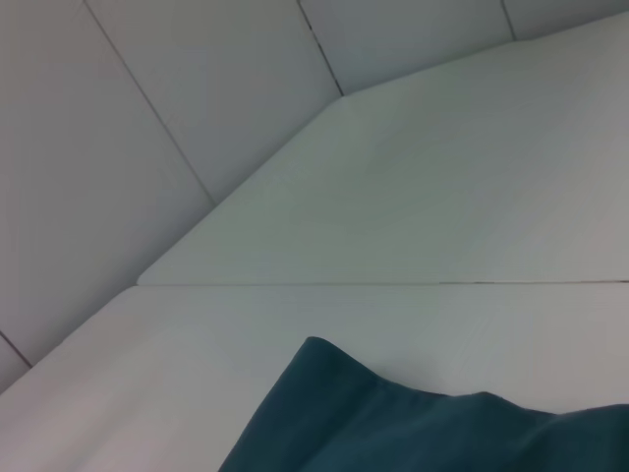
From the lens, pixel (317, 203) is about 31.5 inches away.
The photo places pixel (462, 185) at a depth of 24.7 inches.
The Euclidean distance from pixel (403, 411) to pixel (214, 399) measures 8.0 inches.
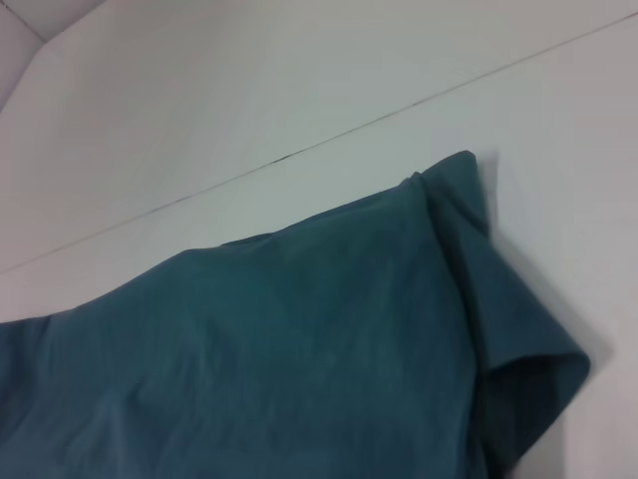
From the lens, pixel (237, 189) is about 18.7 inches away.
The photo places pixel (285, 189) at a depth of 17.2 inches.
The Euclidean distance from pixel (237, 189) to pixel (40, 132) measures 20.8 inches.
